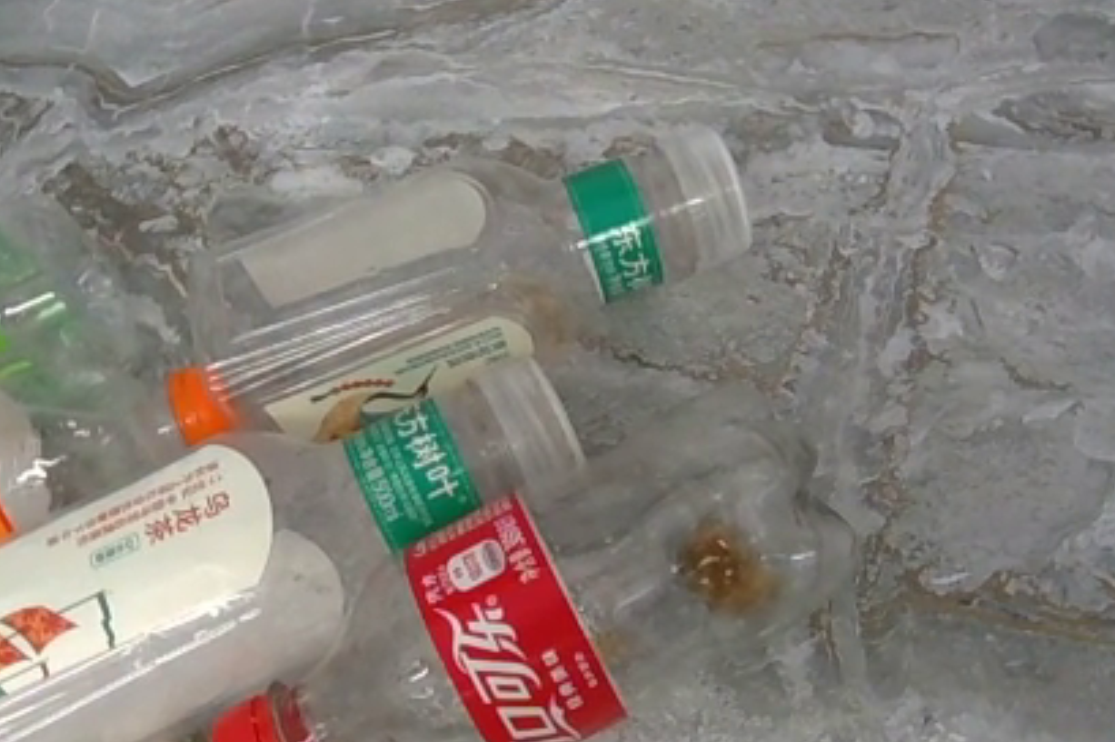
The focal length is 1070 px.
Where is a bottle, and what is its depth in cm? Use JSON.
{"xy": [102, 634], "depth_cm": 25.3}
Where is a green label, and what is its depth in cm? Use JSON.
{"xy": [410, 470], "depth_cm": 27.4}
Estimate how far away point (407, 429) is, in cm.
27.9
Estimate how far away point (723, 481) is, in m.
0.298
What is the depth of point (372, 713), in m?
0.260
